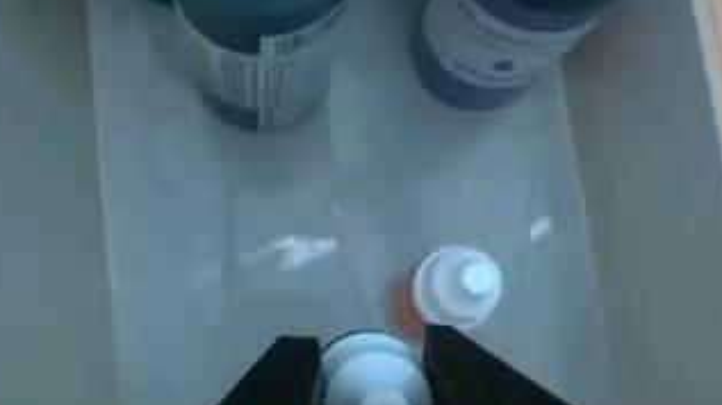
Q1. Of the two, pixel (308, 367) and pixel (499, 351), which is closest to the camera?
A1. Pixel (308, 367)

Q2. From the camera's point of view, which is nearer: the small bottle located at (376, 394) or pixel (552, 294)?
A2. The small bottle located at (376, 394)

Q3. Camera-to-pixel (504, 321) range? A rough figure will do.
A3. 19 centimeters

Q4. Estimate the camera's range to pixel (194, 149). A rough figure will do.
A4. 19 centimeters

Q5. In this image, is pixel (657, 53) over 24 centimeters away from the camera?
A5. No

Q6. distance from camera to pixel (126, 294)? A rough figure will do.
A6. 18 centimeters

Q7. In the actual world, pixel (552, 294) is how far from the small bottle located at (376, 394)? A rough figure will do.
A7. 11 centimeters

